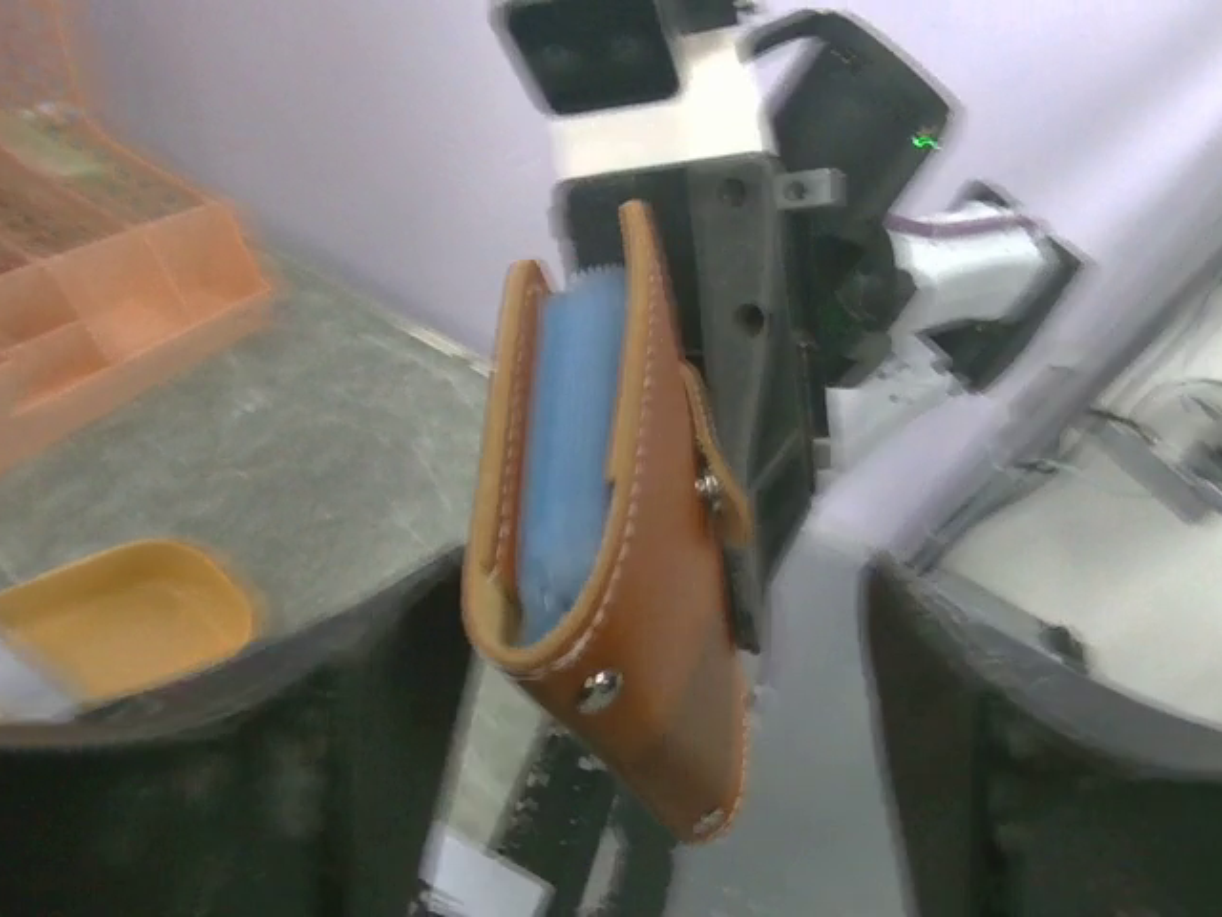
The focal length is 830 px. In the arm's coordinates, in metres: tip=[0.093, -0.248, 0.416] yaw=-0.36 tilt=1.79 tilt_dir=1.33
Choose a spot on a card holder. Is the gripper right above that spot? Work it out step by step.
Card holder: pixel (632, 673)
Where the gripper would land: (672, 560)
Offset right in the image: about -0.009 m
Offset up in the image: about -0.036 m
Image right, in the arm's axes = (cos(yaw), sin(yaw)) = (cos(-0.36), sin(-0.36)) = (0.936, -0.352)
Image up, in the arm's axes = (-sin(yaw), cos(yaw)) = (0.352, 0.936)
Move = offset right * image right + offset up * image up = -0.009 * (0.936, -0.352) + (-0.036) * (0.352, 0.936) = (-0.021, -0.031) m
Goal = tip + move = (0.093, -0.248) + (-0.021, -0.031) = (0.072, -0.279) m
Distance to move = sqrt((-0.021)^2 + (-0.031)^2) = 0.037 m
Lined up (within 0.02 m)? 0.037 >= 0.02, so no
